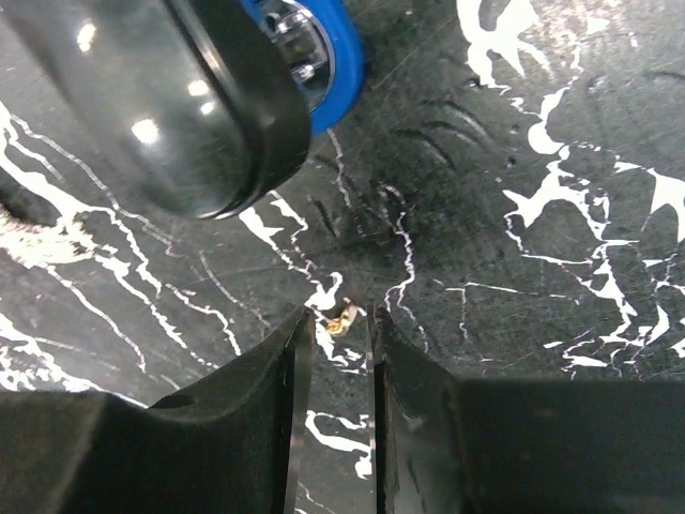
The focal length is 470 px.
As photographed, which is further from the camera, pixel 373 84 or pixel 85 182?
pixel 85 182

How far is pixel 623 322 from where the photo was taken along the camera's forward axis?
15.6 cm

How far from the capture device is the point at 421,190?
0.14 metres

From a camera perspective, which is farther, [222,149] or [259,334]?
[259,334]

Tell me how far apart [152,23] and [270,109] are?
0.02 m

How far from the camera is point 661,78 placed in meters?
0.11

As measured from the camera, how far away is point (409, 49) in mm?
113

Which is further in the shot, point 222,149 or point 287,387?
point 287,387

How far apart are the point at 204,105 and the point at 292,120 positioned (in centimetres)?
1.6

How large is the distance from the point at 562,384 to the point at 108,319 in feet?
0.68

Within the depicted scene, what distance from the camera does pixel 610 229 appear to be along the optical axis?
0.13 meters

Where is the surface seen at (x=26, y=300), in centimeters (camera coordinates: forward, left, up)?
(20.5, 13.7, -1.9)

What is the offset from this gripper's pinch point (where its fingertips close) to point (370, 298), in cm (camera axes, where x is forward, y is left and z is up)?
(2.0, -1.2, 0.4)

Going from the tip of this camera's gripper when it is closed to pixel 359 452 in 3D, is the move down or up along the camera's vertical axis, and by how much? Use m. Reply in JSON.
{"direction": "down", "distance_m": 0.084}

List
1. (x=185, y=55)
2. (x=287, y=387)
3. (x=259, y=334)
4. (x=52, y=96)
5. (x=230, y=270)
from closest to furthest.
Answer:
(x=185, y=55) < (x=287, y=387) < (x=52, y=96) < (x=230, y=270) < (x=259, y=334)

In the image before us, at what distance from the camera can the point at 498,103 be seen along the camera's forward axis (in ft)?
0.38

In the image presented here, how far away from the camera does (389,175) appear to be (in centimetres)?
13.6

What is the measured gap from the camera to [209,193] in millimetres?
73

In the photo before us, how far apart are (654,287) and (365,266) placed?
9.4 centimetres

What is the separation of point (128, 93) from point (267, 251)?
9.8cm

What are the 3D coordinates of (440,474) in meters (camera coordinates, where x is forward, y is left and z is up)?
(0.052, -0.011, -0.025)

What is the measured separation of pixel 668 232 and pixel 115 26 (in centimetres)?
14.5

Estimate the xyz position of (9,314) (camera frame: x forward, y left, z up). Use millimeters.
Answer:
(215, 151, -26)

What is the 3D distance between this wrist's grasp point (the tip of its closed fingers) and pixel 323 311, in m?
0.03

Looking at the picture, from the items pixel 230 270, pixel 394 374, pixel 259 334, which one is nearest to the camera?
pixel 394 374

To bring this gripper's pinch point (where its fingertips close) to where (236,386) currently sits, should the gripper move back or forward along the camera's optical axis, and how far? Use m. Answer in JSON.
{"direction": "back", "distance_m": 0.066}

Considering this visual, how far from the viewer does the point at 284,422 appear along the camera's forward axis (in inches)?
4.26
